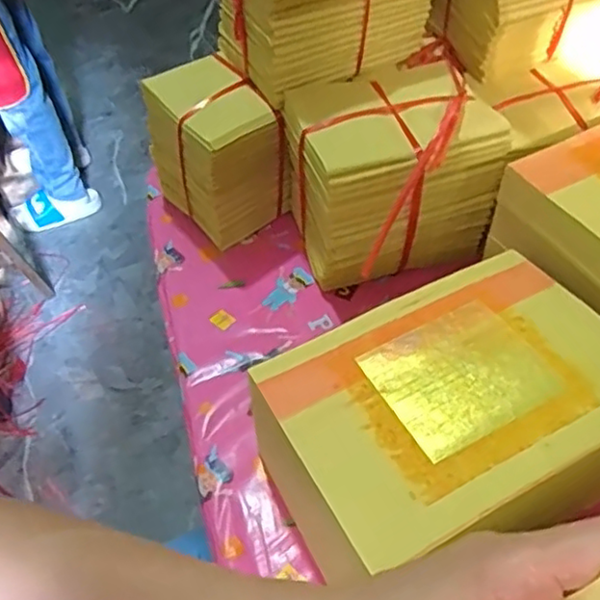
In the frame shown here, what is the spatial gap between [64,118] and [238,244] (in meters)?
1.411

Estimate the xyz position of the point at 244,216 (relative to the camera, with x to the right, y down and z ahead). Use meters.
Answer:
(-0.057, -0.085, 0.661)

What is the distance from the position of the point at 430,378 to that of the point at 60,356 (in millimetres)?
1260

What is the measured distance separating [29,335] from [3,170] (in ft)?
2.122

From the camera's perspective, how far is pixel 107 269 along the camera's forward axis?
1.698 m

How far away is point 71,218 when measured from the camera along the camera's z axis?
1787 millimetres

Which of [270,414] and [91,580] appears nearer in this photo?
[91,580]

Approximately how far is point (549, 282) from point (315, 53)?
0.922ft

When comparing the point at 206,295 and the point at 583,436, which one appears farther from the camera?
the point at 206,295

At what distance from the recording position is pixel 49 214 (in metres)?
1.751

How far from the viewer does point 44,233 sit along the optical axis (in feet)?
5.813

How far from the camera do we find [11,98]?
1.517 meters

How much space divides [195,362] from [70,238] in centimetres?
127.9

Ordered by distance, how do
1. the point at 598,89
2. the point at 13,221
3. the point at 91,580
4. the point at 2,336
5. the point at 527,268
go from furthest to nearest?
the point at 13,221 → the point at 2,336 → the point at 598,89 → the point at 527,268 → the point at 91,580

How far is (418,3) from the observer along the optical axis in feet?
1.929

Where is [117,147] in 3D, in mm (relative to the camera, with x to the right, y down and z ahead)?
(-555, -464, 1985)

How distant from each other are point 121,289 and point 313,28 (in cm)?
117.5

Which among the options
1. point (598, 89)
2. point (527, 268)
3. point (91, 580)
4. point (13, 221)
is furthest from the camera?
point (13, 221)

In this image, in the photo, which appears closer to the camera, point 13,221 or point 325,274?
point 325,274

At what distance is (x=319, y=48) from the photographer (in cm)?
57.6

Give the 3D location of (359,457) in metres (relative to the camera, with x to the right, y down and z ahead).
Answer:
(0.037, 0.097, 0.407)

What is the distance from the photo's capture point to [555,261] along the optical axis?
0.504m

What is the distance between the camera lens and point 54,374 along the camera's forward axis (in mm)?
1494
